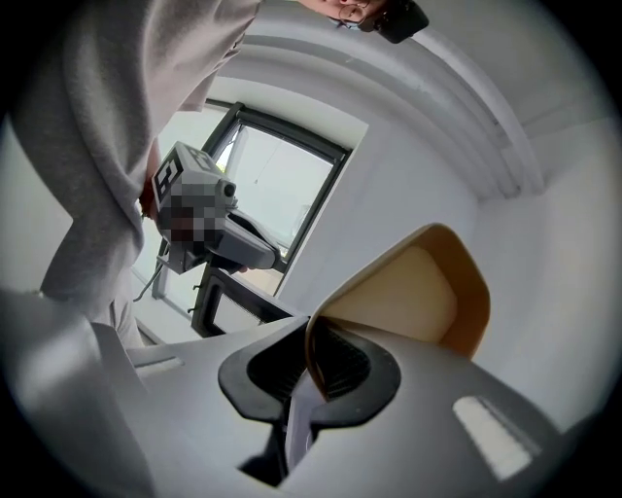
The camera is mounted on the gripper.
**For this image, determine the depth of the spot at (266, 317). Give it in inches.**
The spot at (266, 317) sits about 12.6 inches away.

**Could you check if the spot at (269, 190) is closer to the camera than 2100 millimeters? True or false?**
True.

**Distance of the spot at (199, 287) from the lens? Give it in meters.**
That's 0.333 meters.

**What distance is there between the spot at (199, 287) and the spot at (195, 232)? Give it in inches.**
Around 11.8 inches.

